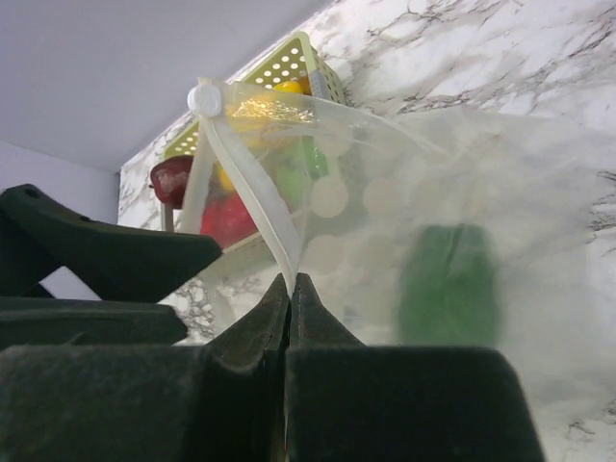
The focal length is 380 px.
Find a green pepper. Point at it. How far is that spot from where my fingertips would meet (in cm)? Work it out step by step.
Where the fingertips would meet: at (295, 283), depth ≈ 14.9 cm
Green pepper: at (448, 281), depth ≈ 34.7 cm
Forward = object depth − fingertip depth = 34.7 − 14.9 = 19.8 cm
Right of the fingertips ≈ 13.3 cm
Down from the fingertips ≈ 2.5 cm
Straight-line distance = √(forward² + right² + down²) = √(19.8² + 13.3² + 2.5²) = 24.0 cm
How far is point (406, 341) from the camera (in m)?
0.363
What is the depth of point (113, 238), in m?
0.209
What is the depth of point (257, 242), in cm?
44.0
